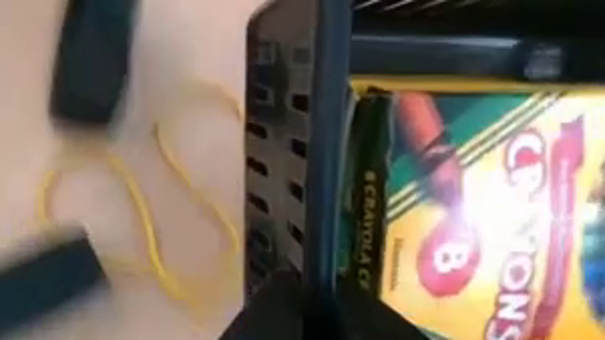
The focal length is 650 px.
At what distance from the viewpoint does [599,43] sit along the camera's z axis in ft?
0.581

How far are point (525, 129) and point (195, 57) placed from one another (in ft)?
0.416

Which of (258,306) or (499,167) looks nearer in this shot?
(258,306)

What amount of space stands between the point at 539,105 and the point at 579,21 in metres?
0.026

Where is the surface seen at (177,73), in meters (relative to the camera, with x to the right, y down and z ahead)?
(-0.044, -0.034, 0.228)

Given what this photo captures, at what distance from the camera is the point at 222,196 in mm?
226

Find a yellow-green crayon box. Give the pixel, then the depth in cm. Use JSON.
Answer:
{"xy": [557, 236], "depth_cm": 15.5}

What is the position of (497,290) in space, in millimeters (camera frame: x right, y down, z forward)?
(43, 27, 149)

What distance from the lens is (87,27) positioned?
0.655 ft

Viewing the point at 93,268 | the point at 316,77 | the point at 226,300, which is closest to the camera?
the point at 316,77

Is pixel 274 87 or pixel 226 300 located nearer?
pixel 274 87

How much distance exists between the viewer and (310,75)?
0.093 meters

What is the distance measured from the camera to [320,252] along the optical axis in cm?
8.9

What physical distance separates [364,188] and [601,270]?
73mm

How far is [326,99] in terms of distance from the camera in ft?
0.281

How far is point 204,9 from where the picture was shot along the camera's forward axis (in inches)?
9.35

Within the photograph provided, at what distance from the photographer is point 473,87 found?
0.460 ft

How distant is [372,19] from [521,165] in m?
0.046
